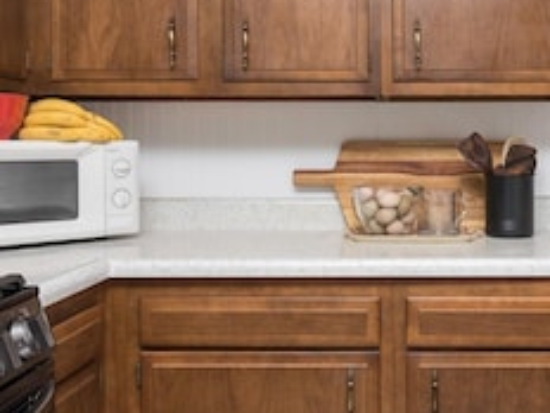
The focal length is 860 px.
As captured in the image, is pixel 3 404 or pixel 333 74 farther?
pixel 333 74

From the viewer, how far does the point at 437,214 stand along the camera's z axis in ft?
8.08

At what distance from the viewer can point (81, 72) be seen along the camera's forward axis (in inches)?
98.8

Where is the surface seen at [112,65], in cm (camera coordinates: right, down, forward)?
(-45, -40, 249)

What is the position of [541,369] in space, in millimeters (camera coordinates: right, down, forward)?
(647, 394, 2037)

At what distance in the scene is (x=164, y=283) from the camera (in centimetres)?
215

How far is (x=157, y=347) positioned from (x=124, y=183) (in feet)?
1.65

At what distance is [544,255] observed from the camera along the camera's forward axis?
2.09 meters

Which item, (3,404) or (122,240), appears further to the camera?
(122,240)

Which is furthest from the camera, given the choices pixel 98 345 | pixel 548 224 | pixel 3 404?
pixel 548 224

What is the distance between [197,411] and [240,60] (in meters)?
0.95

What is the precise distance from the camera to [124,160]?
7.97 feet

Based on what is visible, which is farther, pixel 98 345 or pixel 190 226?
pixel 190 226

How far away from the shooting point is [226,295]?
213 cm

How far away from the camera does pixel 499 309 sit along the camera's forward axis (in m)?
2.04

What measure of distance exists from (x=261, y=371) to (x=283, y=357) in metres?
0.06

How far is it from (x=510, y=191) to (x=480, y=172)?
0.14 metres

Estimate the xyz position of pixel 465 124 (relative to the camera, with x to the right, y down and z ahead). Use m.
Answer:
(0.60, -0.26, 2.65)

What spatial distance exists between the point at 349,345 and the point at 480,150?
738 millimetres

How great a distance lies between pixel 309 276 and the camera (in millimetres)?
2091

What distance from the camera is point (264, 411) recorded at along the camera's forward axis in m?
2.13

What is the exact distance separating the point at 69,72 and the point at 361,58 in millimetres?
822

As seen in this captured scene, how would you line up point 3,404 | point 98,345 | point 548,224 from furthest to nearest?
point 548,224
point 98,345
point 3,404
